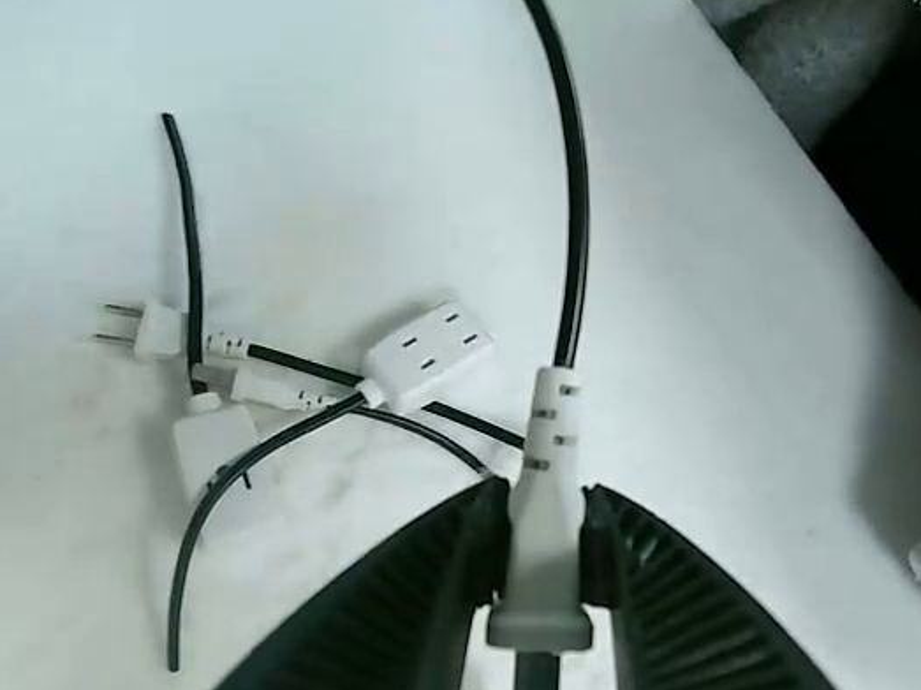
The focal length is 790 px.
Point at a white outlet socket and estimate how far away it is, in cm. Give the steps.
Location: (430, 356)
Endpoints: (367, 400), (474, 320)
Apparent span = √((474 − 367)² + (400 − 320)²) = 134 px
Physical span ≈ 5.7 cm
Distance = focal length × physical span ÷ apparent span = 790 × 5.7 ÷ 134 = 33.6 cm
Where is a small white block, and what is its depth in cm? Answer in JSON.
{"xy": [212, 447], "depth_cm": 30.0}
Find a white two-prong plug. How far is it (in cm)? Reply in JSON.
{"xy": [536, 557], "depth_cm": 12.2}
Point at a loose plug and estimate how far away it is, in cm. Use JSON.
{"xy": [138, 331], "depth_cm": 30.5}
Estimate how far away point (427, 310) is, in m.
0.35
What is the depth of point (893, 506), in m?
0.40
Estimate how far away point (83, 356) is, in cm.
29.9
